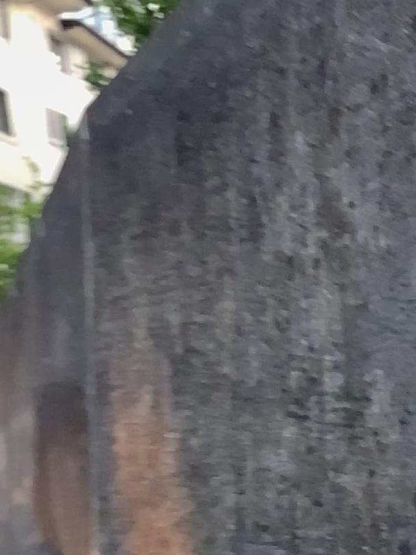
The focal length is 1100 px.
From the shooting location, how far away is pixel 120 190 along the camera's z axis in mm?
4263

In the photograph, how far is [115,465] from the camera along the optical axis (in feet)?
13.4

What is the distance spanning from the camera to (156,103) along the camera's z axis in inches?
155

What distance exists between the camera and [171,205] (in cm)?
375

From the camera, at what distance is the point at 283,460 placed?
3015 mm

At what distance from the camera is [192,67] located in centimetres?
366

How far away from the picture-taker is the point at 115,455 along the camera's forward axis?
13.5ft

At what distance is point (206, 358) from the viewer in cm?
344
